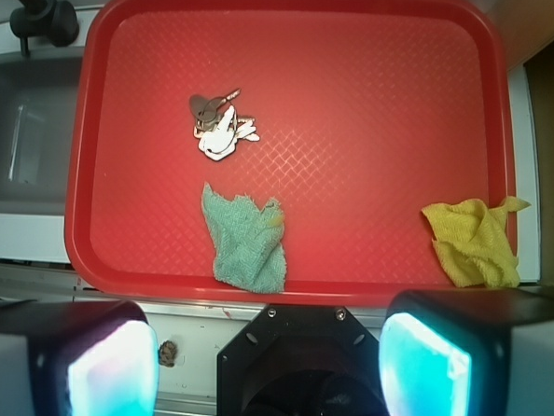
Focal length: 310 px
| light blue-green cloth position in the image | 246,240 |
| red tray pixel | 376,91 |
